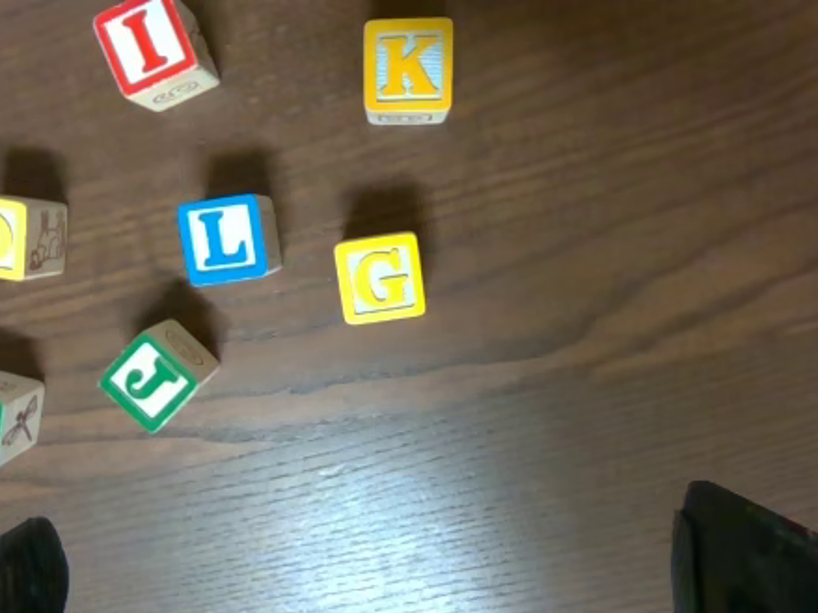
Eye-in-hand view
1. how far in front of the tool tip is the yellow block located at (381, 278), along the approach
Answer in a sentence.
The along-axis distance from the fingertips to the yellow block located at (381, 278) works out to 135 mm.
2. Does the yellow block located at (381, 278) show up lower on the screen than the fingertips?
No.
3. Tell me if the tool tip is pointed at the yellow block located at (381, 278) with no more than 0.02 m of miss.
Yes
